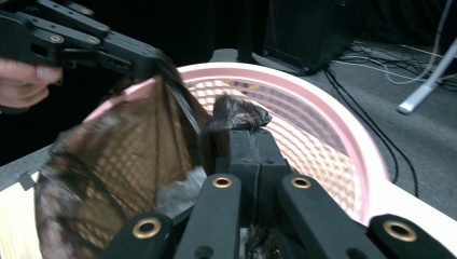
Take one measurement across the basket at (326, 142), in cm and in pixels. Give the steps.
Actual size ≈ 21.6 cm
Edges: (214, 62), (375, 182)
Size in the image = sqrt((375 - 214)^2 + (182 - 62)^2) = 201 px
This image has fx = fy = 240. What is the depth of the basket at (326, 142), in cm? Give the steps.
Depth = focal length * actual size / size in the image = 240 * 21.6 / 201 = 25.8 cm
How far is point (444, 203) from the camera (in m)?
1.088
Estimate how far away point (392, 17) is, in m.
1.769
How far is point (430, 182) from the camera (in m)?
1.160
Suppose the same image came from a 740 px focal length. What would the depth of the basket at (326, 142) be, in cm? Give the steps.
Depth = focal length * actual size / size in the image = 740 * 21.6 / 201 = 79.5 cm
